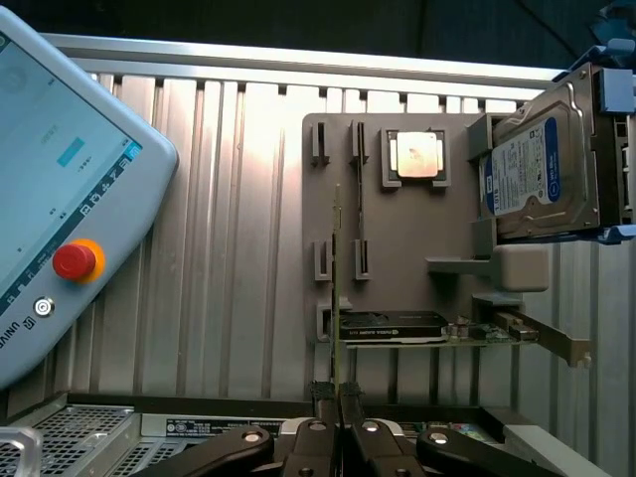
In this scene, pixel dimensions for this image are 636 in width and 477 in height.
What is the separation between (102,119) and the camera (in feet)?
1.10

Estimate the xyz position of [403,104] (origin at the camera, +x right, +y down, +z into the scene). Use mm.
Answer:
(87, -139, 393)

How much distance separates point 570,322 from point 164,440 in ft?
1.31

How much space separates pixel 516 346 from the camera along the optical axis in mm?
381

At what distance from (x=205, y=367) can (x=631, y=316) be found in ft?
1.38

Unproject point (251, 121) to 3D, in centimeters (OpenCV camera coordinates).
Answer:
(-6.3, -11.8, 38.0)

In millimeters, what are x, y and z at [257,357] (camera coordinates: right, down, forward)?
(-55, 106, 365)

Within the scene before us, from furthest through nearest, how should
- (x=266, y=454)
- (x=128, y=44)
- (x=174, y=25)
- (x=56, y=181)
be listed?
(x=174, y=25) > (x=128, y=44) > (x=56, y=181) > (x=266, y=454)

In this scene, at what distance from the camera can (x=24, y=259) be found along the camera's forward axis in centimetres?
33.1

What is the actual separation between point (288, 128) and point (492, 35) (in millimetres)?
1266

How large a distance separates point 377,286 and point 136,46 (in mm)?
328

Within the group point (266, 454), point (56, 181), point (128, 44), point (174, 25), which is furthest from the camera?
point (174, 25)

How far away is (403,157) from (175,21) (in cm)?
121.1

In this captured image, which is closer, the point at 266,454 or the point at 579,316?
the point at 266,454

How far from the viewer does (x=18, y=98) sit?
33.4 centimetres

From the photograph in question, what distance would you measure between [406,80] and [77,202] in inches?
12.86

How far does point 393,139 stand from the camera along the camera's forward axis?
14.34 inches

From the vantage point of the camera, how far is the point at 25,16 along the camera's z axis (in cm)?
121.5

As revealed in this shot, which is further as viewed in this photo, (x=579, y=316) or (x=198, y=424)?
(x=579, y=316)

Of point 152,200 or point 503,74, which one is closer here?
point 152,200

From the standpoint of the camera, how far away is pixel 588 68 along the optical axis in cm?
23.2

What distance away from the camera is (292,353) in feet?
1.20

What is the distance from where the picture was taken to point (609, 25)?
1.35 meters
